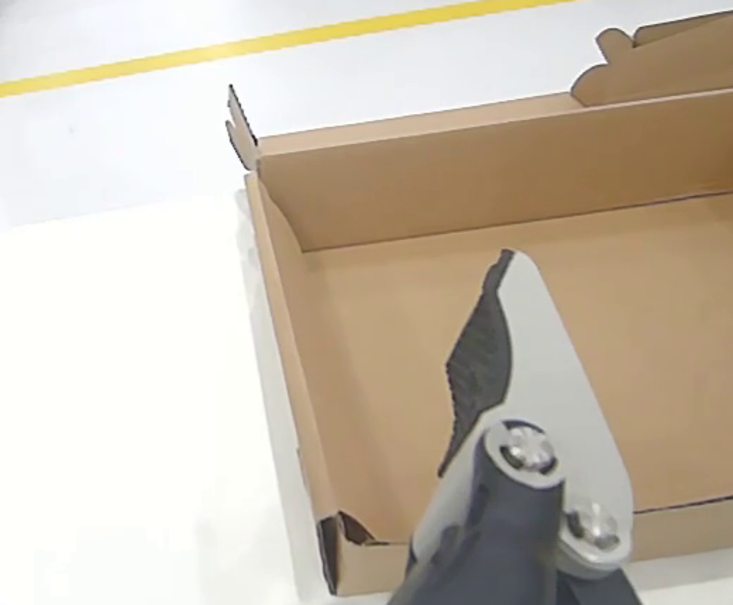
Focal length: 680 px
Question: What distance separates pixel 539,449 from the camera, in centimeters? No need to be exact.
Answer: approximately 9 centimeters

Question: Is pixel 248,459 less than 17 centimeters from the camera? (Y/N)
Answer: N

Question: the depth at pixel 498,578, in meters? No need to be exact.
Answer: approximately 0.08 meters

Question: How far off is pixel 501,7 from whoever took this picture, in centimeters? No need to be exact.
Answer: approximately 211 centimeters

